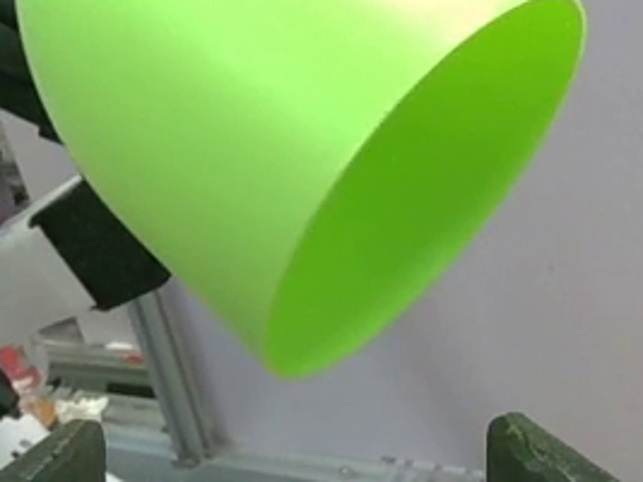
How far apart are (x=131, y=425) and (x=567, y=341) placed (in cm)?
52.1

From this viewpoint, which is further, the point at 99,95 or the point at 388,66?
the point at 99,95

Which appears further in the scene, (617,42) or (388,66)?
(617,42)

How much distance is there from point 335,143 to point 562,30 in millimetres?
52

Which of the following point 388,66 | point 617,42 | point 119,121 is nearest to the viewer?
point 388,66

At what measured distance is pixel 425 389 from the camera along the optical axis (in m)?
0.823

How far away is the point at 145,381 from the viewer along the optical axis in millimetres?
1108

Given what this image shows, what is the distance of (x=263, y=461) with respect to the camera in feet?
3.048

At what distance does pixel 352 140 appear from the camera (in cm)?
13.0

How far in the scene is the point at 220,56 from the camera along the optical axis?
0.468 feet

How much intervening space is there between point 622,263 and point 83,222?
0.418 m

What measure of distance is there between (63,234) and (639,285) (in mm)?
434

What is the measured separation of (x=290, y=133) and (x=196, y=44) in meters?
0.023

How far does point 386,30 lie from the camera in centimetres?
13.5

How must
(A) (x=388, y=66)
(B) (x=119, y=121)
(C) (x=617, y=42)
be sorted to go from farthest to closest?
(C) (x=617, y=42) > (B) (x=119, y=121) > (A) (x=388, y=66)

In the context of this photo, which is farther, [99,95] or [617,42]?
[617,42]

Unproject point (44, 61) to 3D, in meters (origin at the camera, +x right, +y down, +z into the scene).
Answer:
(-0.050, -0.032, 0.173)

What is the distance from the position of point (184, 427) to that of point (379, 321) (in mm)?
784

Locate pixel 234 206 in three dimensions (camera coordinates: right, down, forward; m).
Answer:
(-0.013, -0.005, 0.140)

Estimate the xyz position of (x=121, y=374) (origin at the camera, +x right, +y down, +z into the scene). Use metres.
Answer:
(-0.242, 0.162, 1.133)

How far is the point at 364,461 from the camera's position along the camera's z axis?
0.892 meters

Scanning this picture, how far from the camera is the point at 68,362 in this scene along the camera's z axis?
118.4 centimetres

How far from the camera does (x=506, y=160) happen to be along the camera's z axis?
0.189m
